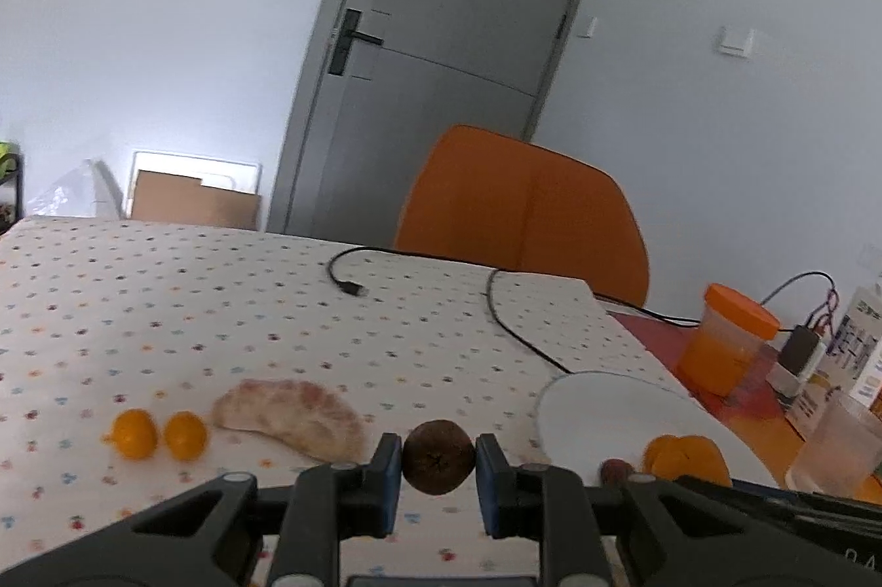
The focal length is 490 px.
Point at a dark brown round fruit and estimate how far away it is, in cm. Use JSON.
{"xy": [438, 456], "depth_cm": 13.9}
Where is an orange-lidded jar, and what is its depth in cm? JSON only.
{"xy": [728, 338], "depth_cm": 48.3}
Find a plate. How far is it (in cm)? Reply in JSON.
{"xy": [604, 410], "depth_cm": 34.8}
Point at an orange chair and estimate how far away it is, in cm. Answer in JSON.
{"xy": [525, 214], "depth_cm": 82.4}
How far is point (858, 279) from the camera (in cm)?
66.8
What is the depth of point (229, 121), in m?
1.432
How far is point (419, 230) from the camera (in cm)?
69.9
